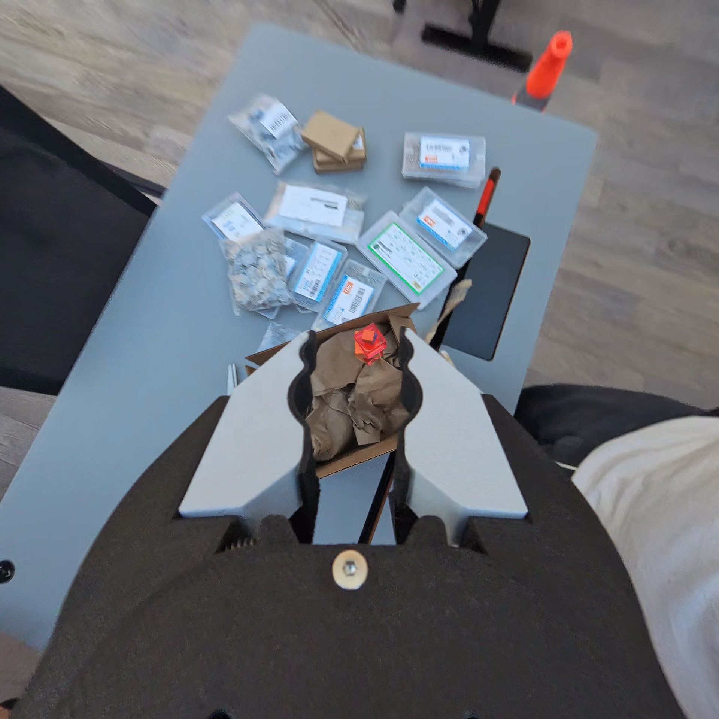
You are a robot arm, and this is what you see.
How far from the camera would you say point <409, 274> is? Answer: 54.6 cm
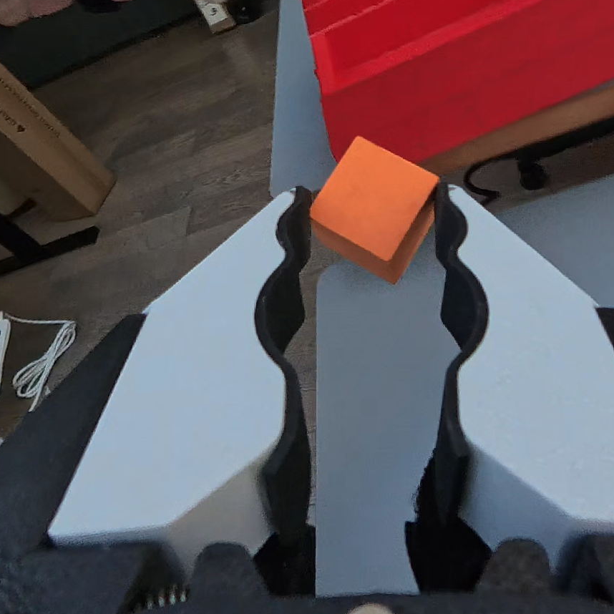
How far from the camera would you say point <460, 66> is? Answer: 38.7 cm
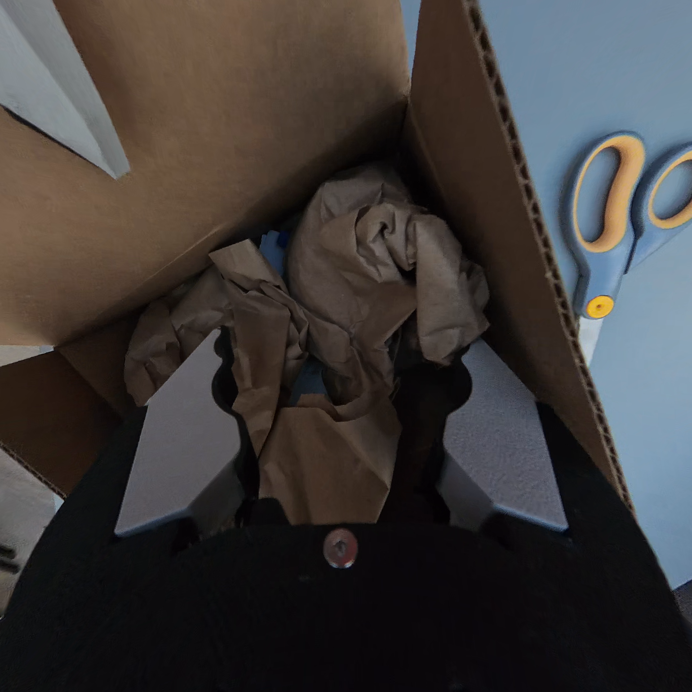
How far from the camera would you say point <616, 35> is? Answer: 16.4 cm
